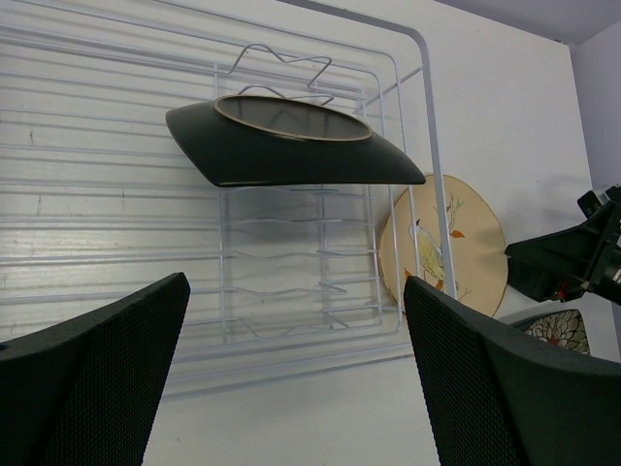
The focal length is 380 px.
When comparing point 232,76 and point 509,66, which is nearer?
point 232,76

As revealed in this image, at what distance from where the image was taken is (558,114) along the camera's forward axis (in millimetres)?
631

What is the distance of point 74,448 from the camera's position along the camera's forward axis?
0.080 m

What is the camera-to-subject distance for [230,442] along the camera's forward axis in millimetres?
348

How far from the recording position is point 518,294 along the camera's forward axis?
1.740 ft

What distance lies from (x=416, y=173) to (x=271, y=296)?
188 millimetres

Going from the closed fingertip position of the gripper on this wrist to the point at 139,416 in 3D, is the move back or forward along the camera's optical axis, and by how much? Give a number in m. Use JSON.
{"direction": "back", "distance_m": 0.040}

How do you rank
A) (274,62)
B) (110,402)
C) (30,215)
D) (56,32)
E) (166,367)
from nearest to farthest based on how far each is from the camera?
1. (110,402)
2. (166,367)
3. (30,215)
4. (56,32)
5. (274,62)

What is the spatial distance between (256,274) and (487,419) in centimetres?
31.3

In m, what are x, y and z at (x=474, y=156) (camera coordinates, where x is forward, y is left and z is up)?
(0.533, -0.234, 0.111)

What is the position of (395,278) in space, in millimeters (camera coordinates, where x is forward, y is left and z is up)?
(443, -101, -50)

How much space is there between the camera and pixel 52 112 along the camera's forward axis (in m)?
0.322

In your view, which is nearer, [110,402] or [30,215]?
[110,402]

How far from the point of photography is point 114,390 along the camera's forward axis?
9.6 centimetres

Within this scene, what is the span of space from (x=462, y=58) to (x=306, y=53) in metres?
0.257

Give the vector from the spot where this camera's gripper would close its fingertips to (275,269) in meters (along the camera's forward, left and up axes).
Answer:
(0.238, 0.029, -0.017)

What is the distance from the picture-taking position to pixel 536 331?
20.28 inches

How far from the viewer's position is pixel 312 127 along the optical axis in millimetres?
273

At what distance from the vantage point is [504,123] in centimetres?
56.9

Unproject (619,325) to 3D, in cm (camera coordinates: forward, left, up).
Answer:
(63.6, -52.6, -15.3)

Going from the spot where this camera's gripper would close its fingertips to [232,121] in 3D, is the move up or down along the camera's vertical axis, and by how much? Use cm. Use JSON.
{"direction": "up", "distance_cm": 9.4}

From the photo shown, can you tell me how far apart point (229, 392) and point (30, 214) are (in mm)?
230

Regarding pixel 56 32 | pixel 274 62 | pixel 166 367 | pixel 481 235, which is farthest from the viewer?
pixel 481 235

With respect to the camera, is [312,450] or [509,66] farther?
[509,66]

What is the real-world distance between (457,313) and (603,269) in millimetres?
398

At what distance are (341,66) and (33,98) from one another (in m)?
0.316

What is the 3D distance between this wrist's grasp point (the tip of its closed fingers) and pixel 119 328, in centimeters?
6.8
